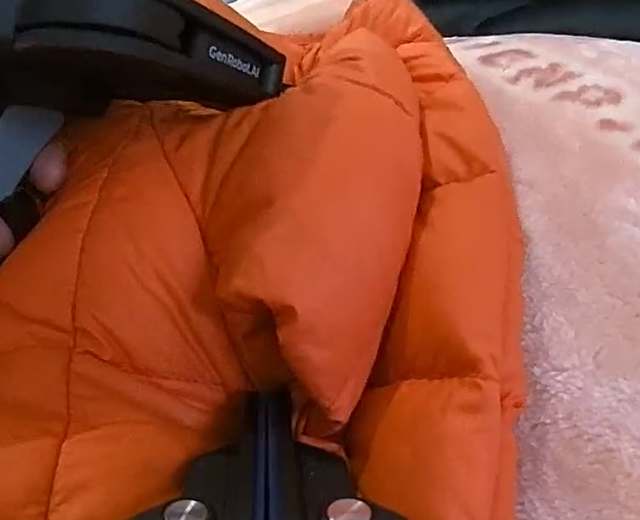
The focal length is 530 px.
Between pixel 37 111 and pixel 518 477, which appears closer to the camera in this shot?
pixel 518 477

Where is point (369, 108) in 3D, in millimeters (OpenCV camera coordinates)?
(13, -39, 133)

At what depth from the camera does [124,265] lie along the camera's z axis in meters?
0.110

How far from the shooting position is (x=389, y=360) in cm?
11.7

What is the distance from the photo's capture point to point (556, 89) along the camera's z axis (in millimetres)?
225

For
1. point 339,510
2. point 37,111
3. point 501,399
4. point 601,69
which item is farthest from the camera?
point 601,69

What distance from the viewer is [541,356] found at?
12.9 cm

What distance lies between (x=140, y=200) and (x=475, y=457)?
0.092 meters

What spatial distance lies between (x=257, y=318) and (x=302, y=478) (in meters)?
0.033

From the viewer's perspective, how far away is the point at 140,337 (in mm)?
105

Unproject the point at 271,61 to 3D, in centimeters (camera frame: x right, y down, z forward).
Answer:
(-1.2, -5.3, 13.6)

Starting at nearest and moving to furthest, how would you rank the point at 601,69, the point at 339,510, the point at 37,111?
the point at 339,510 < the point at 37,111 < the point at 601,69

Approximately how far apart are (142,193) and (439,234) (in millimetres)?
72

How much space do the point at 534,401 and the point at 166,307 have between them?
90 mm

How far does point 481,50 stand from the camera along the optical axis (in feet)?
0.917

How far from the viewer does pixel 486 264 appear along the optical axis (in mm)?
123

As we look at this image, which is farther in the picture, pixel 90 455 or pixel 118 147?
pixel 118 147

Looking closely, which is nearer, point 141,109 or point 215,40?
point 215,40

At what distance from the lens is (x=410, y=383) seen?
11.0cm

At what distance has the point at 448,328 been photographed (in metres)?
0.112

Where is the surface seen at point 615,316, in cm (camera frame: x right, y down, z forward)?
(8.1, 1.5, 12.9)

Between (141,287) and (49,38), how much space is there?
0.059 metres

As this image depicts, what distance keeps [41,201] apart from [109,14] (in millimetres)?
63
